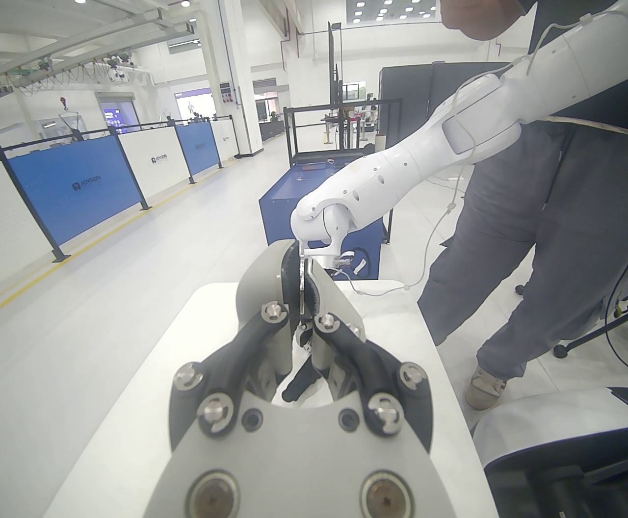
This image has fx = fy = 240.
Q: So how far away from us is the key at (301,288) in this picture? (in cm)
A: I'd say 12.2 centimetres.
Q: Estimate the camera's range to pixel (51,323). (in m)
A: 1.582 metres from the camera.
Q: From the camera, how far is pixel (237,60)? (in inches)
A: Somewhere near 198.7 inches.
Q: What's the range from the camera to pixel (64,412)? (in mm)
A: The depth is 1021 millimetres.
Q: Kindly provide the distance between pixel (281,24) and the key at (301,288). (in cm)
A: Close to 813.4 centimetres.
